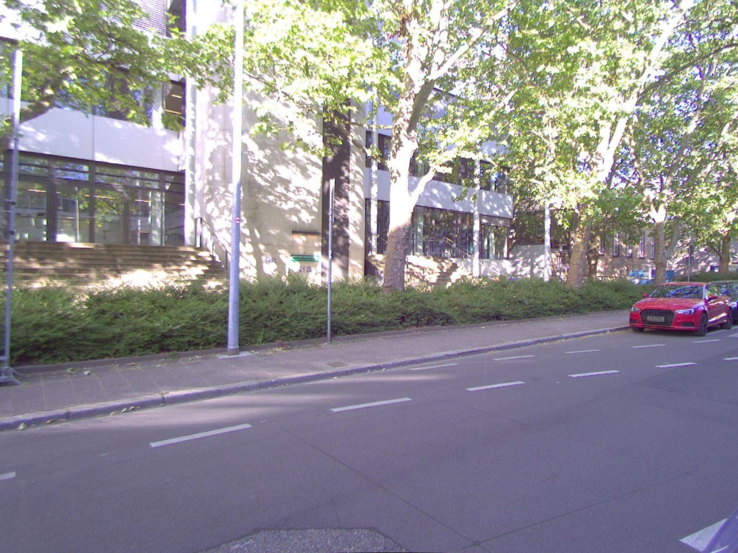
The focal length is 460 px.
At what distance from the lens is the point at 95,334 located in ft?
24.1

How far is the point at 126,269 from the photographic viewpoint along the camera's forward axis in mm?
13749

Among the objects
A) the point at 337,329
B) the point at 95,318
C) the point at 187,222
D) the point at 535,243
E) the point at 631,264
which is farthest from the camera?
the point at 631,264

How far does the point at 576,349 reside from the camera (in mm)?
9375

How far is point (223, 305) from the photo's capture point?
876 centimetres

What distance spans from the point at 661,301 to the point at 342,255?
38.4 ft

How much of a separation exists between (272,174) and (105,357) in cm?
1124

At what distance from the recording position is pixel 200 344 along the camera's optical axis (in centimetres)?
811

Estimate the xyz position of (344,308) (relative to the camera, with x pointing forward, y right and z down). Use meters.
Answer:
(10.27, -0.53, 0.69)

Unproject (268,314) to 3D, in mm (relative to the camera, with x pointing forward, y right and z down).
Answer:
(9202, -1988, 720)

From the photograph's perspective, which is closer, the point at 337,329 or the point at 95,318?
the point at 95,318

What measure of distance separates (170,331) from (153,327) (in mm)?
272

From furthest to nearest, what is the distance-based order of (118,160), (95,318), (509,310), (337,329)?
(118,160), (509,310), (337,329), (95,318)

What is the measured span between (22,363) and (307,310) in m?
4.65

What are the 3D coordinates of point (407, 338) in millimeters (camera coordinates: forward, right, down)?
(10112, 864, 1304)

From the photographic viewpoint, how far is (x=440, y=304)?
11.9 meters

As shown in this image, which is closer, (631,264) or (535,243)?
(535,243)

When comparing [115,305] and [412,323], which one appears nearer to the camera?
[115,305]

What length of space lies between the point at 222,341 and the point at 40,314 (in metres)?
2.64

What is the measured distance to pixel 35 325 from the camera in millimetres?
6923

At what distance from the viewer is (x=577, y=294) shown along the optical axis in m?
15.6

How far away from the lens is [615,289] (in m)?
18.9

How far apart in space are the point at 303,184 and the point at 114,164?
7.66m
